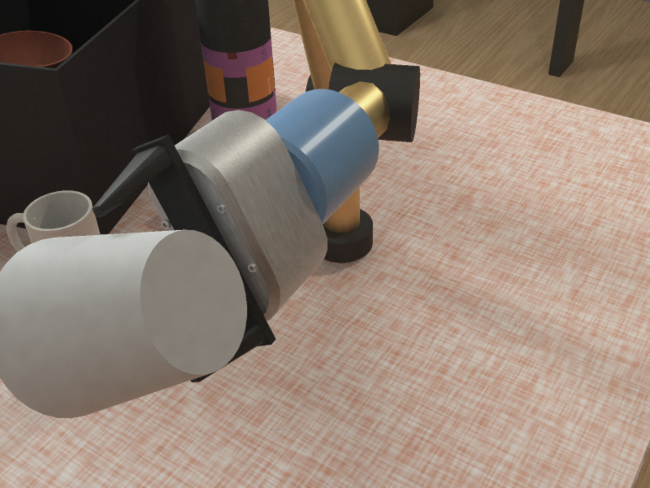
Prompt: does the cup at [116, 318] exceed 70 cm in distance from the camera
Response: no

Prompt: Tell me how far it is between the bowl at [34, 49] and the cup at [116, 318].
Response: 90.9 cm

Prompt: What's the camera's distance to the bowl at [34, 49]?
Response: 110.6 cm

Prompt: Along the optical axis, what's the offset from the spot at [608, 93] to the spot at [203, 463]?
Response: -175.5 cm

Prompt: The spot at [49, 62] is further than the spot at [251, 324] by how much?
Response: 69.5 cm

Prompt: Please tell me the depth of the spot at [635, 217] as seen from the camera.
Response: 93.7 cm

